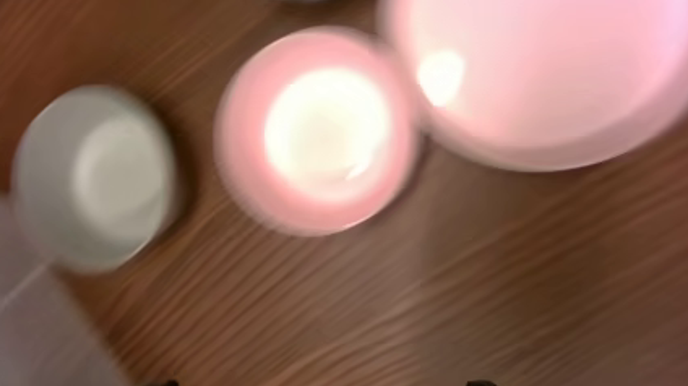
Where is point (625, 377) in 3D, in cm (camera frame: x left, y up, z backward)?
(-17.1, -11.2, -32.4)

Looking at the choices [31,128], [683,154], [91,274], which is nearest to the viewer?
[683,154]

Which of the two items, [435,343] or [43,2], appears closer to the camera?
[435,343]

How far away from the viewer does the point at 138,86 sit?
0.387 metres

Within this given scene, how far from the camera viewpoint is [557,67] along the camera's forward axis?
330 mm

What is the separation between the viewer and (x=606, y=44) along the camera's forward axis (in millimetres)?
325

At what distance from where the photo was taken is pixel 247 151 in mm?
343

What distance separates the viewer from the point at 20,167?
354 mm

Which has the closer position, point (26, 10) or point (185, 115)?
point (185, 115)

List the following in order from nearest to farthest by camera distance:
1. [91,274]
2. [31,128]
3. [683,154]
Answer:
1. [683,154]
2. [31,128]
3. [91,274]

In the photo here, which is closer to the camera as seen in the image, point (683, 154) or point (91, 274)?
point (683, 154)

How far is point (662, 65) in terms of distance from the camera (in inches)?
12.57

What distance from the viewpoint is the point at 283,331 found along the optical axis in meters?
0.367

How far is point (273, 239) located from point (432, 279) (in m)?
0.112

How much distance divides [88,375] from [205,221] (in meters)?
0.162

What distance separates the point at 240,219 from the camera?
0.372m

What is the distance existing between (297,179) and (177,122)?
0.101 m

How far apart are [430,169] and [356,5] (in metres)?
0.119

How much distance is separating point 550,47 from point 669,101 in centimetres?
7.4

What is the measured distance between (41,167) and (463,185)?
29.6 centimetres

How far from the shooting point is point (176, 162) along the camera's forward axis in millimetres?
381

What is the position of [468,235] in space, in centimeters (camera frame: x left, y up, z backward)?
(-7.9, -2.8, -34.1)

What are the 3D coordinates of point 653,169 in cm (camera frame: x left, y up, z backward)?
(-18.1, 1.3, -32.1)
